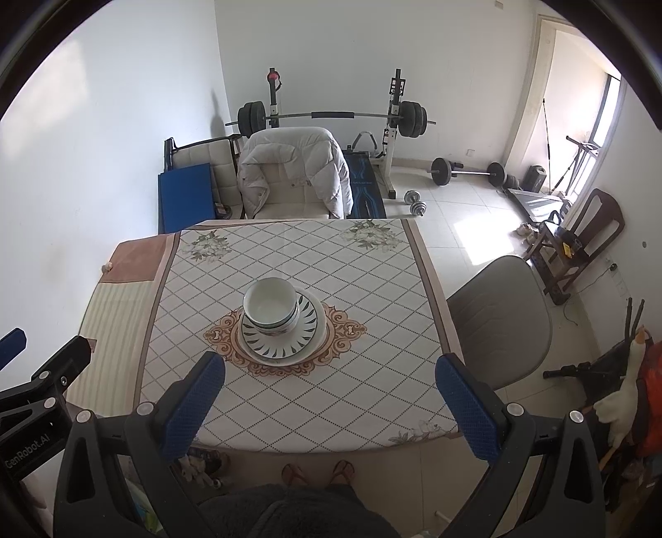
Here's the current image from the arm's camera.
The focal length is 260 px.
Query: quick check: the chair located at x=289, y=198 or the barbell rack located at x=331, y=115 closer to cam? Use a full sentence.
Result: Comparing the chair located at x=289, y=198 with the barbell rack located at x=331, y=115, the nearer to the camera is the chair.
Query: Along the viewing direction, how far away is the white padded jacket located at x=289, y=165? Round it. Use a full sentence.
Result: The range from the camera to the white padded jacket located at x=289, y=165 is 1.19m.
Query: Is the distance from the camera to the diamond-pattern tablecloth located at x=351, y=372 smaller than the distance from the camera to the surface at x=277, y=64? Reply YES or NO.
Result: YES
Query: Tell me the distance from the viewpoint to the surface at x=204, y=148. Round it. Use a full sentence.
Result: The photo places the surface at x=204, y=148 at a depth of 1.13m.
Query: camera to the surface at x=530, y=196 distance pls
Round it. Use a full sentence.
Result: From where the picture was taken, the surface at x=530, y=196 is about 2.20m away.
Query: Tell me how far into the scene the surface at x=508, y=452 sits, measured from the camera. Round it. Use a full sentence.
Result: The range from the camera to the surface at x=508, y=452 is 0.05m.
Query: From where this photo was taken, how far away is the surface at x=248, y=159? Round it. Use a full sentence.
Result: The surface at x=248, y=159 has a depth from the camera of 1.13m.
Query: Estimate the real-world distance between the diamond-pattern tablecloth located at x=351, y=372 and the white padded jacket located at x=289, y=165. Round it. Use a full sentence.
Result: The actual distance between the diamond-pattern tablecloth located at x=351, y=372 and the white padded jacket located at x=289, y=165 is close to 1.05m.
